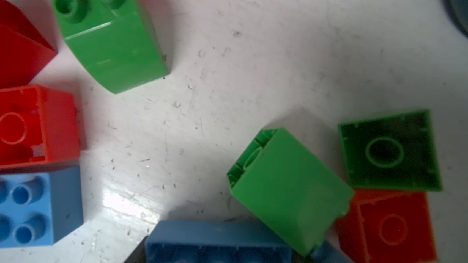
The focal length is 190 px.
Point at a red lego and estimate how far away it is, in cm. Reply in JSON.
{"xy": [385, 229], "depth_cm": 8.4}
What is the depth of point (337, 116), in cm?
10.3
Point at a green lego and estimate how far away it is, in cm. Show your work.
Pixel: (292, 191)
Edges: (261, 220), (316, 158)
Apparent size = sqrt((316 - 261)^2 + (220 - 158)^2) = 83 px
Real size: about 3.1 cm
Distance = focal length * real size / apparent size = 190 * 3.1 / 83 = 7.1 cm
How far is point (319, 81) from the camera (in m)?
0.103
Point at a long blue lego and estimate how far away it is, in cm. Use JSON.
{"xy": [14, 210], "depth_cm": 8.3}
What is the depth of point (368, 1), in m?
0.102
